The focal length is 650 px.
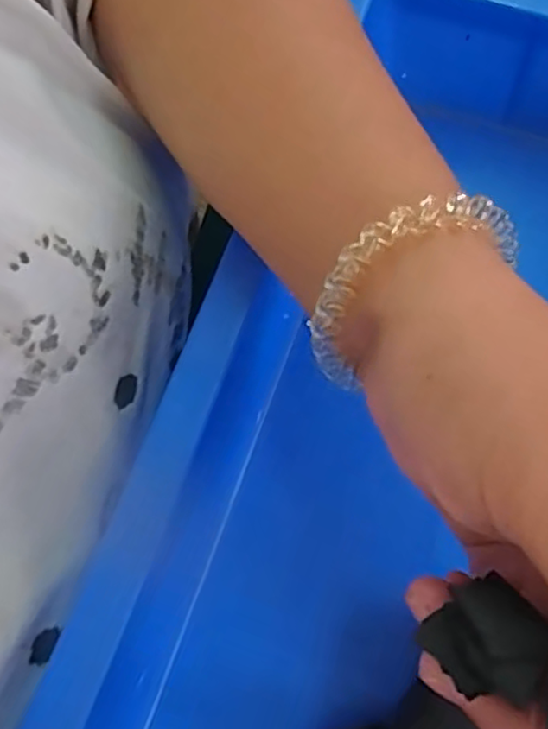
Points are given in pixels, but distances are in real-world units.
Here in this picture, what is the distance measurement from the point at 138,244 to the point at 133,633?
0.539ft

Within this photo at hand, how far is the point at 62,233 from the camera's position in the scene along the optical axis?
0.646 feet

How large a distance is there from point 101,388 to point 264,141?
9.5cm

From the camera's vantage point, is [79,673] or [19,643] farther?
[79,673]

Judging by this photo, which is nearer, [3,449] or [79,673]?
[3,449]

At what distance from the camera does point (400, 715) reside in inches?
9.75

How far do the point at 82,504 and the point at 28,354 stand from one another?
58mm

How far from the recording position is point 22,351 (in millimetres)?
198

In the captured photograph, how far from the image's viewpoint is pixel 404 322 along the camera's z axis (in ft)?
0.465

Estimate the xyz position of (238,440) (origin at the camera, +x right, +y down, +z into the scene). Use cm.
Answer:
(-1.2, 3.1, 29.5)

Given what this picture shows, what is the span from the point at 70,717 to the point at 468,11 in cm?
33.3

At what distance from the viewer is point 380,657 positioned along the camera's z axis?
0.851 feet

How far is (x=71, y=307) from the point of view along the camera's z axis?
7.96 inches

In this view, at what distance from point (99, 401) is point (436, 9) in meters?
0.214

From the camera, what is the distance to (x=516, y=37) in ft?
0.860

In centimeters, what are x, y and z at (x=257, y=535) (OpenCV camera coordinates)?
(-0.4, 7.1, 28.9)

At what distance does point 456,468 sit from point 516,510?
1.4cm

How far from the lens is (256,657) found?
0.896 ft

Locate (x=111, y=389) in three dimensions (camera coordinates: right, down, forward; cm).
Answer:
(-5.1, 0.7, 22.6)

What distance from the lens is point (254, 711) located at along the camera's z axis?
0.265 meters
